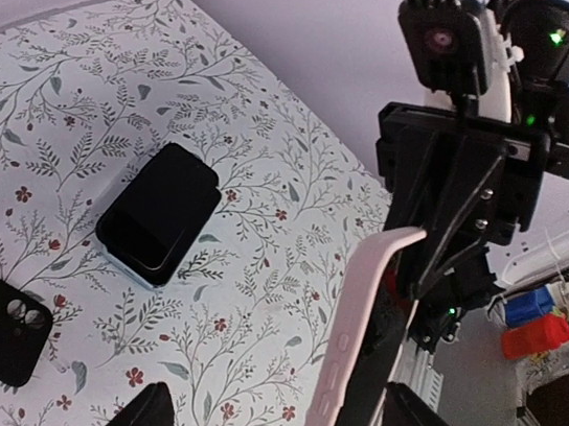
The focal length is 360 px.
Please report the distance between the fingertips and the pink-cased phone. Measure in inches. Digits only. 2.0
